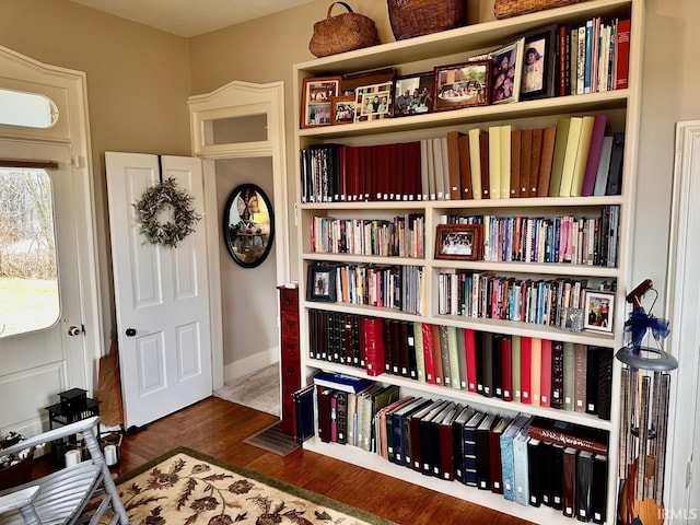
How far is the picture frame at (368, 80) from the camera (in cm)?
283.2
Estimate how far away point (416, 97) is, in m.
2.643
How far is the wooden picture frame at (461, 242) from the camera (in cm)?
252.7
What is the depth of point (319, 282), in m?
3.053
